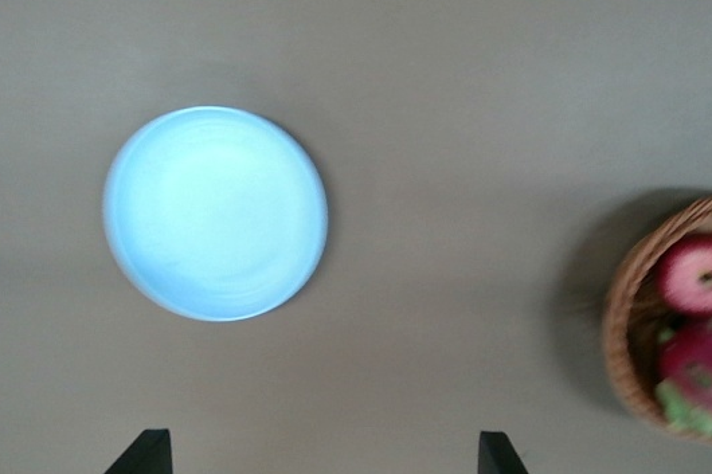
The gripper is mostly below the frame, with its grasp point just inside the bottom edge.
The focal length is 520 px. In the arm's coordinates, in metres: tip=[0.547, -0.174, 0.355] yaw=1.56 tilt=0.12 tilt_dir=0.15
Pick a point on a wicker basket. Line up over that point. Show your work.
Wicker basket: pixel (626, 343)
Going straight down, the gripper lands at: (339, 252)
Offset right in the picture: about 0.282 m
Offset up in the picture: about -0.093 m
Picture right, in the arm's axes = (cos(yaw), sin(yaw)) = (cos(1.56), sin(1.56)) = (0.011, 1.000)
Picture up, in the arm's axes = (-sin(yaw), cos(yaw)) = (-1.000, 0.011)
Move = offset right * picture right + offset up * picture up = 0.282 * (0.011, 1.000) + (-0.093) * (-1.000, 0.011) = (0.096, 0.281) m
New position = tip + move = (0.547, -0.174) + (0.096, 0.281) = (0.643, 0.107) m
Distance to move = sqrt(0.096^2 + 0.281^2) = 0.297 m
Lined up before the move (within 0.02 m)? 0.297 >= 0.02, so no
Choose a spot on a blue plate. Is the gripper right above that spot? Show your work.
Blue plate: pixel (214, 202)
Going straight down, the gripper lands at: (339, 252)
Offset right in the picture: about -0.118 m
Offset up in the picture: about 0.054 m
Picture right, in the arm's axes = (cos(yaw), sin(yaw)) = (cos(1.56), sin(1.56)) = (0.011, 1.000)
Picture up, in the arm's axes = (-sin(yaw), cos(yaw)) = (-1.000, 0.011)
Move = offset right * picture right + offset up * picture up = -0.118 * (0.011, 1.000) + 0.054 * (-1.000, 0.011) = (-0.055, -0.117) m
New position = tip + move = (0.547, -0.174) + (-0.055, -0.117) = (0.492, -0.291) m
Distance to move = sqrt((-0.055)^2 + (-0.117)^2) = 0.129 m
Lined up (within 0.02 m)? 0.129 >= 0.02, so no
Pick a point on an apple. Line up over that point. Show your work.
Apple: pixel (704, 273)
Going straight down, the gripper lands at: (339, 252)
Offset right in the picture: about 0.311 m
Offset up in the picture: about -0.010 m
Picture right, in the arm's axes = (cos(yaw), sin(yaw)) = (cos(1.56), sin(1.56)) = (0.011, 1.000)
Picture up, in the arm's axes = (-sin(yaw), cos(yaw)) = (-1.000, 0.011)
Move = offset right * picture right + offset up * picture up = 0.311 * (0.011, 1.000) + (-0.010) * (-1.000, 0.011) = (0.013, 0.311) m
New position = tip + move = (0.547, -0.174) + (0.013, 0.311) = (0.560, 0.137) m
Distance to move = sqrt(0.013^2 + 0.311^2) = 0.311 m
Lined up before the move (within 0.02 m)? 0.311 >= 0.02, so no
